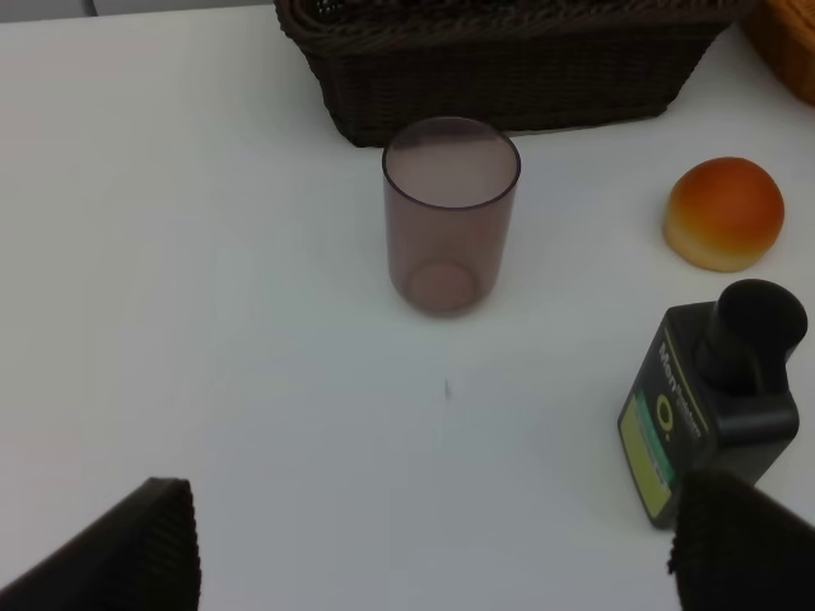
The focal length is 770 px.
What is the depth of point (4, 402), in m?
0.394
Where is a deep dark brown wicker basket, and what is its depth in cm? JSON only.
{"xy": [510, 77], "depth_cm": 47.9}
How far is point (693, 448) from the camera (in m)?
0.296
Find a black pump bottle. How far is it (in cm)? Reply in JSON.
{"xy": [713, 407], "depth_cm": 28.2}
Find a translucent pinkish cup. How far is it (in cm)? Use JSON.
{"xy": [452, 210], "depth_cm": 35.3}
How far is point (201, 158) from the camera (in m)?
0.510
